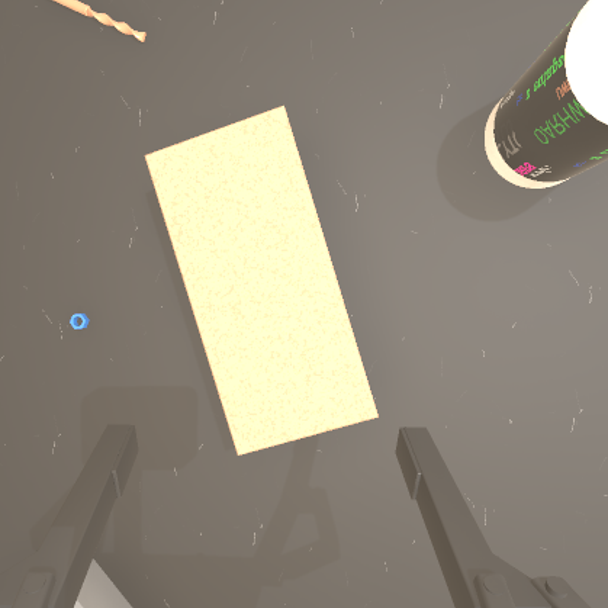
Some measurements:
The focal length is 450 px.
Query: How far is the nut located at 74,321 from me, looking through this camera?
Result: Maybe 0.292 m.
Query: Check which of the bottle located at 598,79 and the spot at 150,57 is farther from the camera.
Result: Probably the spot at 150,57.
Query: need distance the nut located at 74,321 to the spot at 333,312
Result: 0.176 m or so.
Query: I'm trying to figure out if the spot at 333,312 or the spot at 54,160 is closer to the camera. Which?
Result: The spot at 333,312 is the nearer one.
Query: What's the camera depth reading for the box located at 261,282?
Result: About 0.241 m from the camera.
Query: does the spot at 45,202 sit further than 0.13 m away from the lens
Result: yes
